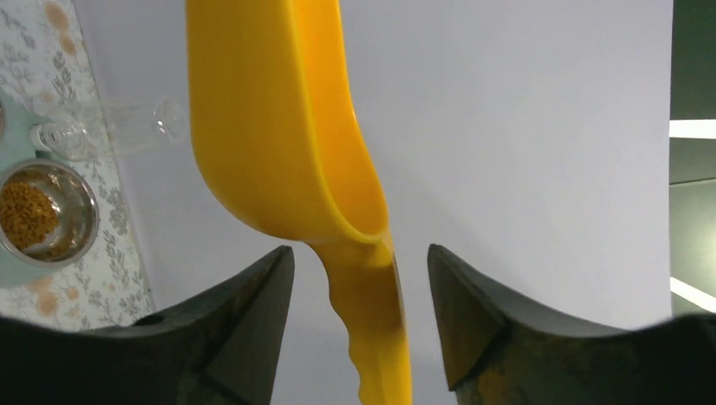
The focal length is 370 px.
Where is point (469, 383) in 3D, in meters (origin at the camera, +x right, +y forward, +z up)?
(0.027, 0.091, -0.044)

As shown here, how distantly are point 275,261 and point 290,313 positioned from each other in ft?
1.973

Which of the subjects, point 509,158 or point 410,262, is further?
point 410,262

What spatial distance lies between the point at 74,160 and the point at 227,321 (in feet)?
1.670

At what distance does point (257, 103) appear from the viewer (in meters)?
0.073

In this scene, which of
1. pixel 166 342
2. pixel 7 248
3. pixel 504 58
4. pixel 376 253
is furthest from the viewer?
pixel 504 58

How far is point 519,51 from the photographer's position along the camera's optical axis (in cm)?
55.8

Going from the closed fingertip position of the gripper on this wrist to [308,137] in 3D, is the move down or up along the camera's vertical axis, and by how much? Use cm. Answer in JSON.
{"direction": "up", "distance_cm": 3.2}

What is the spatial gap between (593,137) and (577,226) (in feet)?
0.482

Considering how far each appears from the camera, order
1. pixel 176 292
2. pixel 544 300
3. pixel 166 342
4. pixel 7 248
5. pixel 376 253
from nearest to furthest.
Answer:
pixel 166 342 → pixel 376 253 → pixel 7 248 → pixel 544 300 → pixel 176 292

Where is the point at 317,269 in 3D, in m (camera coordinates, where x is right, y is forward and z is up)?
(-0.081, 0.663, -0.114)

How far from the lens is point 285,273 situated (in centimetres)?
13.1

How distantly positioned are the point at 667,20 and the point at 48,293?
961 mm

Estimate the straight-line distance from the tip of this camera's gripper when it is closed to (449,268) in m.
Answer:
0.047

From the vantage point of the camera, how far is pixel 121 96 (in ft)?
2.048

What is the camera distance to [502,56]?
0.560m

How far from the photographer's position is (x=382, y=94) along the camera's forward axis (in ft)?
1.902

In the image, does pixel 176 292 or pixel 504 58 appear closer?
pixel 504 58

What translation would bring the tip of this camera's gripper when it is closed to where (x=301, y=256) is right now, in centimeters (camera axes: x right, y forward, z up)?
(-10.7, 50.9, -7.1)

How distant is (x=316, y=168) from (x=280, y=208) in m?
0.014

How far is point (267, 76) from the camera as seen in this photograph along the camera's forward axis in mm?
69

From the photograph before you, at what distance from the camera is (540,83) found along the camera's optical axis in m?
0.565

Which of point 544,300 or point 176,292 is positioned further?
point 176,292

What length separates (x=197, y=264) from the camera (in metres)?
0.677

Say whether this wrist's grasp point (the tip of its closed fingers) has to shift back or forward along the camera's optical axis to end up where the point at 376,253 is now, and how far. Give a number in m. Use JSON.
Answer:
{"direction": "back", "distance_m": 0.034}

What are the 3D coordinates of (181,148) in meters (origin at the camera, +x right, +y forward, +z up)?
(-0.315, 0.635, 0.102)

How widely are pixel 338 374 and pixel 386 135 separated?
462mm
